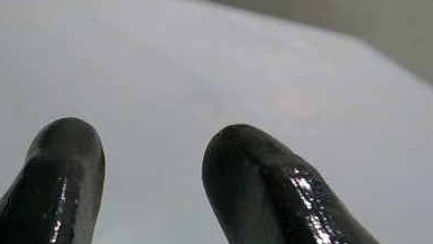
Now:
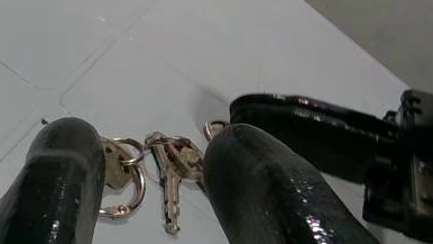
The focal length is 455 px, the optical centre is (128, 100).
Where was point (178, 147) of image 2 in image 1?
out of view
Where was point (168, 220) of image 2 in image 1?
out of view
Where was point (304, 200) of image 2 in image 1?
on the gripper
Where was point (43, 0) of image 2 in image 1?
hidden
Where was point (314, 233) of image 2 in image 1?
on the gripper
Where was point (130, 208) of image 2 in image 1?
out of view
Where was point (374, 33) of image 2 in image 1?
out of view
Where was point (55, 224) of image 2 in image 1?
on the gripper
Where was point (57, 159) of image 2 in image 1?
on the gripper
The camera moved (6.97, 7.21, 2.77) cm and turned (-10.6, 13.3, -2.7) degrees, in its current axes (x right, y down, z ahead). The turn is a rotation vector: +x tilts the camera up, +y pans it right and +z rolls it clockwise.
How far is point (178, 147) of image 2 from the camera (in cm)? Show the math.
Same point in image 1: out of view, so can't triangulate
Depth by eye ≈ 22.1 cm
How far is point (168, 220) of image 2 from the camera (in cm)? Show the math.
Same point in image 1: out of view, so can't triangulate
Depth by eye ≈ 17.9 cm
